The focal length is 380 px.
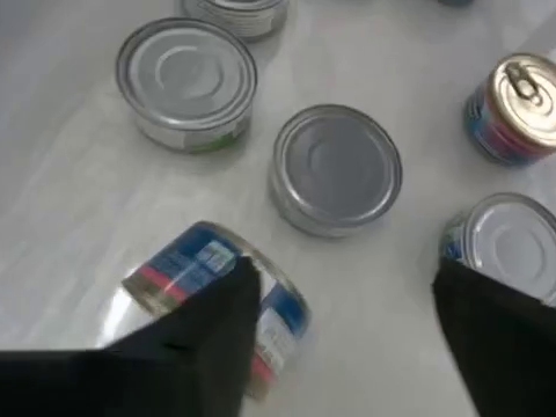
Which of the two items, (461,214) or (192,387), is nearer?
(192,387)

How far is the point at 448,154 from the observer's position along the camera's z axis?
0.289 m

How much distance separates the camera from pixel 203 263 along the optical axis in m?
0.144

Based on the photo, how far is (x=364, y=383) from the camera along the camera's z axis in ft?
0.723

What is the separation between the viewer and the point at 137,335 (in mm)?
66

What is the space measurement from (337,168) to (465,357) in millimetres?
159

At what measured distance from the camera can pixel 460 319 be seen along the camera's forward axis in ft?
0.278

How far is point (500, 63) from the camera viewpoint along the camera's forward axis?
0.898 feet

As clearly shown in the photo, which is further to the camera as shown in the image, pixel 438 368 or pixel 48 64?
pixel 48 64

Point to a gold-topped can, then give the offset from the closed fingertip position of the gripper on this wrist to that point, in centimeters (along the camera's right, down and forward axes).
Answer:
[526,104], offset (16.5, -9.8, 15.5)

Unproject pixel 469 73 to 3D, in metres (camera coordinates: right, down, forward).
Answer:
(0.173, -0.121, 0.322)

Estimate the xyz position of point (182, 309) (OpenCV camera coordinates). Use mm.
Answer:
(-18, 20, 75)

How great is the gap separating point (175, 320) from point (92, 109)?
0.741 feet

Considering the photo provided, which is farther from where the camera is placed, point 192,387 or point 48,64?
point 48,64

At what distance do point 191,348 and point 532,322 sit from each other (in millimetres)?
59

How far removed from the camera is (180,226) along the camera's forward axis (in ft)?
0.776

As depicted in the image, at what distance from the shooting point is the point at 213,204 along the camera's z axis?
245mm

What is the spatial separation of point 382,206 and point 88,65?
217 millimetres
